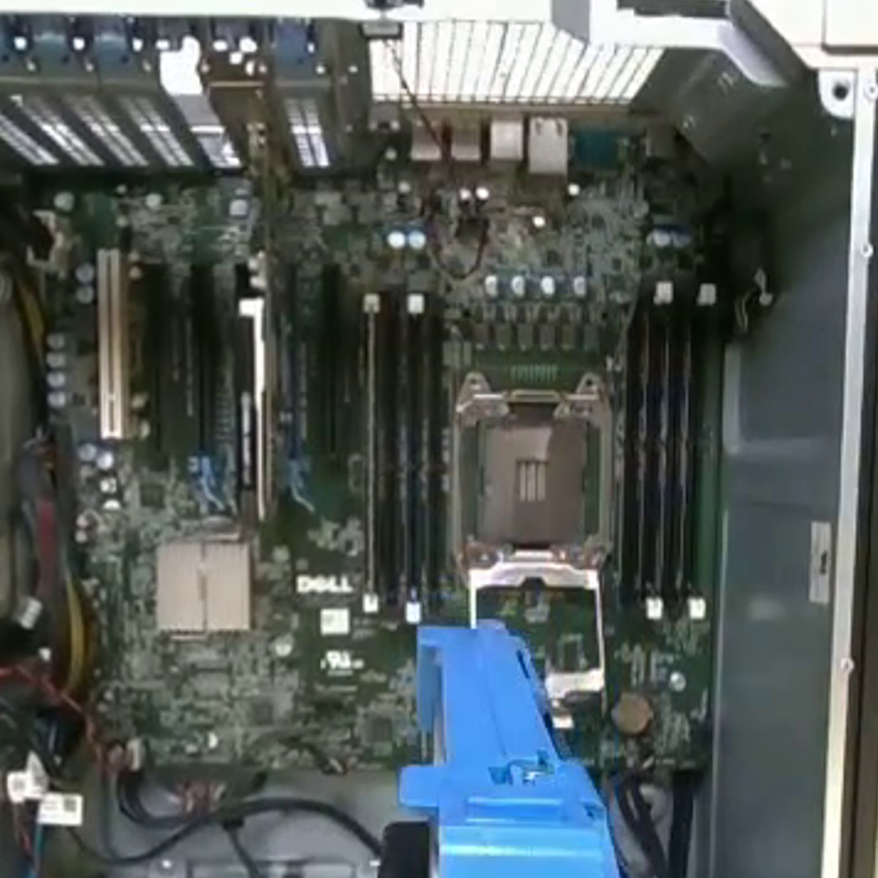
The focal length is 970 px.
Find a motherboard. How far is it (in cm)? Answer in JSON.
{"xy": [371, 408], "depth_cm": 46.2}
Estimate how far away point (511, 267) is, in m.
0.46
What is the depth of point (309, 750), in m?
0.48
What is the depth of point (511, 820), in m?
0.11
